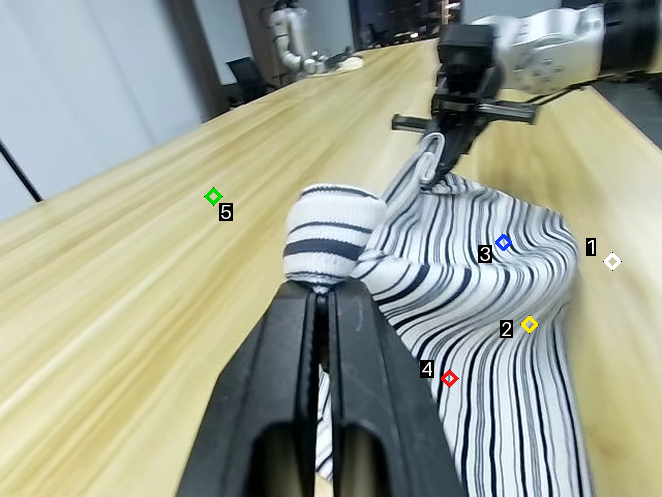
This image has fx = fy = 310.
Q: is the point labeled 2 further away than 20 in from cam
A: No.
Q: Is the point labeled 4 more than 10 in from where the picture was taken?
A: No.
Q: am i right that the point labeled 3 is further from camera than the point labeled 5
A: No.
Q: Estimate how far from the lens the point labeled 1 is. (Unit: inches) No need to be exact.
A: 11
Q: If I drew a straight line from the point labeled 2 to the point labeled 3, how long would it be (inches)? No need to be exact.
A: 3
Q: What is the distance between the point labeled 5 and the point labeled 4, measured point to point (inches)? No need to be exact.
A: 21
